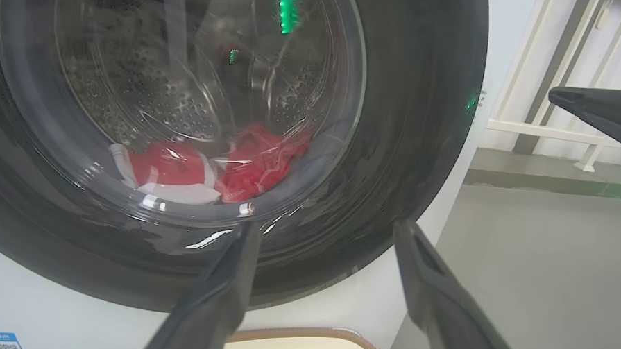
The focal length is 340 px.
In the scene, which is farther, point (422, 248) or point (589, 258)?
point (589, 258)

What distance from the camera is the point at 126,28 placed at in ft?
1.136

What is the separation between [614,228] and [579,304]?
1.993 ft

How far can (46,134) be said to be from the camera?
12.68 inches

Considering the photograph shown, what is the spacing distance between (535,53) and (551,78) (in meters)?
0.137

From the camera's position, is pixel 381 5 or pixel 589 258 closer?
pixel 381 5

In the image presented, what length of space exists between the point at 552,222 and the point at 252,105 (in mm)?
1262

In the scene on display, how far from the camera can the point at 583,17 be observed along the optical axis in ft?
4.309

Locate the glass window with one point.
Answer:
(159, 36)

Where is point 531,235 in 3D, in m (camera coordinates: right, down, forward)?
(0.748, 0.206, 1.085)

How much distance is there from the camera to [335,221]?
348mm

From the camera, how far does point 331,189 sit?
0.348m

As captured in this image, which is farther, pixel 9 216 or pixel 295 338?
pixel 295 338

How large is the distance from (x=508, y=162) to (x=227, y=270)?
1671 millimetres

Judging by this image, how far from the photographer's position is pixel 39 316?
0.403m

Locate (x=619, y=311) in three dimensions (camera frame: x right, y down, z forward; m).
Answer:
(0.820, 0.361, 0.804)

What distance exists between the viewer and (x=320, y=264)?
0.357 m

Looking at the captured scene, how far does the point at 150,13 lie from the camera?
0.337 m
